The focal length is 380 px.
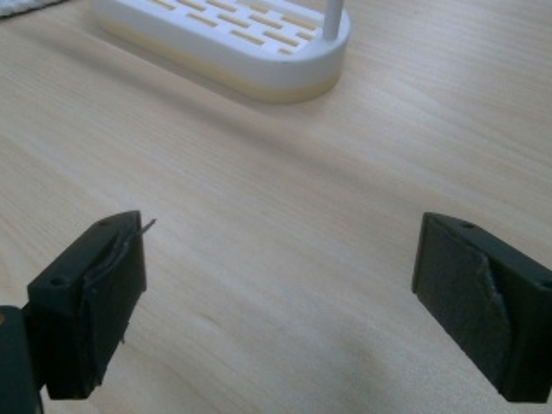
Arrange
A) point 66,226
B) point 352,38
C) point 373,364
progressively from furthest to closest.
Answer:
point 352,38
point 66,226
point 373,364

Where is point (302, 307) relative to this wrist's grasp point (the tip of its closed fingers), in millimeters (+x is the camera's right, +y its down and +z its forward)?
(10, 29, 20)

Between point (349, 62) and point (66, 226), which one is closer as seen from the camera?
point (66, 226)

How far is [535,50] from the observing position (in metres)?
0.21

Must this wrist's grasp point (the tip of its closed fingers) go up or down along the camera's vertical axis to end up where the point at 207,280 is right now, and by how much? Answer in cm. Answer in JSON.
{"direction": "down", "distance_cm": 2.1}

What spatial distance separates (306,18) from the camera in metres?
0.20

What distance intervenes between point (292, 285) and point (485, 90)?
0.14 meters

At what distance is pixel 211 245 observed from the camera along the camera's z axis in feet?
0.48

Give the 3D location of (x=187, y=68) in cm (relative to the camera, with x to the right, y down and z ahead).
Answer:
(-4.9, -7.7, 20.4)

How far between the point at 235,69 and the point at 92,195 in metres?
0.10

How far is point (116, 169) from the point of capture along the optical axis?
166 millimetres

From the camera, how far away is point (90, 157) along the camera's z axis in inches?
6.68

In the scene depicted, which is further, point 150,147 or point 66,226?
point 150,147

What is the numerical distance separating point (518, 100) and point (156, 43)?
0.19 meters

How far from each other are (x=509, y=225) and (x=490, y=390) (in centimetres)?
6.3

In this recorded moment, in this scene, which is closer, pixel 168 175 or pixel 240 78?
pixel 168 175

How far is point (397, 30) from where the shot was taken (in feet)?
0.71

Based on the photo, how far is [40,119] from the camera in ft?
0.60

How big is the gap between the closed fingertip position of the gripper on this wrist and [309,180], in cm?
5.5

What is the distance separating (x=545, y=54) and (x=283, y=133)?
0.476 feet

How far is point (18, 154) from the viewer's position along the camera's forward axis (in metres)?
0.17

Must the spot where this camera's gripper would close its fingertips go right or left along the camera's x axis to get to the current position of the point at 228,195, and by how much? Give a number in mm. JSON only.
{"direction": "left", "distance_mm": 19}

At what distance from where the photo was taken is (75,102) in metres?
0.19

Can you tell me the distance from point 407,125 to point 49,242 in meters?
0.17

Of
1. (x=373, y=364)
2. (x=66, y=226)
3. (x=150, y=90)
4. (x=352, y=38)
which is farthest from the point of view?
(x=352, y=38)

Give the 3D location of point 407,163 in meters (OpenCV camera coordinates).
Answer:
(0.056, -0.019, 0.167)

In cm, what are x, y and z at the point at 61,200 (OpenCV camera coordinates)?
(-9.4, -0.3, 15.7)
